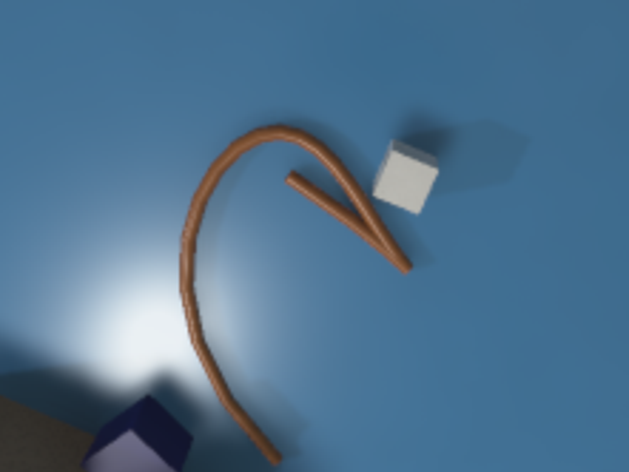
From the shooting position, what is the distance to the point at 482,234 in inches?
13.29

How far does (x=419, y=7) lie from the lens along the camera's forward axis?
310mm

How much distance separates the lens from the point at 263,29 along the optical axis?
318mm

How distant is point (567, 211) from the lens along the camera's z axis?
1.086 feet

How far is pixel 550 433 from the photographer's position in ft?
1.21

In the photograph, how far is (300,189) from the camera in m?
0.33

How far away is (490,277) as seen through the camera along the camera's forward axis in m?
0.34

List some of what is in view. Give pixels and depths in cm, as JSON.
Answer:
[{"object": "cube", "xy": [405, 177], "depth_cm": 31.3}, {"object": "block", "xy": [138, 453], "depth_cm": 35.3}]
